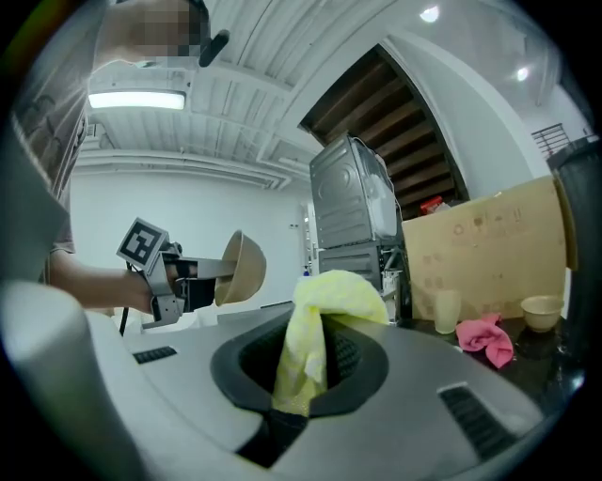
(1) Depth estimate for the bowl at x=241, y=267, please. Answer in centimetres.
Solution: 17.1 centimetres
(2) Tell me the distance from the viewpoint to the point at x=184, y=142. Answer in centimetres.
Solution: 148.1 centimetres
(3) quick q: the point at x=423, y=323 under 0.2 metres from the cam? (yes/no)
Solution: No
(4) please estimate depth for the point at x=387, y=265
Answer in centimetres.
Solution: 70.2 centimetres
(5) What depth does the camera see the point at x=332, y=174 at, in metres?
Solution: 0.993 metres
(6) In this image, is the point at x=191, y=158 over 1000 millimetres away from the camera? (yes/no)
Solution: Yes
